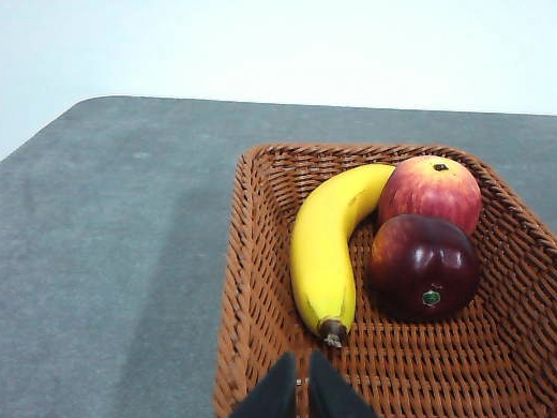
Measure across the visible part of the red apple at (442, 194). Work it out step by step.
Real size ≈ 6.5 cm
Opposite edges: (385, 187), (482, 199)
Size in the image = √((482 - 385)² + (199 - 187)²) = 98 px
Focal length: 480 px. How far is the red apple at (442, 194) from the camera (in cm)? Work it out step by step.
Distance = focal length × real size / size in the image = 480 × 6.5 / 98 = 31.8 cm
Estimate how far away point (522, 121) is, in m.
0.68
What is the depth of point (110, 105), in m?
0.65
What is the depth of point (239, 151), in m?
0.54
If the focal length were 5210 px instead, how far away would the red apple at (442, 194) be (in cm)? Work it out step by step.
Distance = focal length × real size / size in the image = 5210 × 6.5 / 98 = 345.6 cm
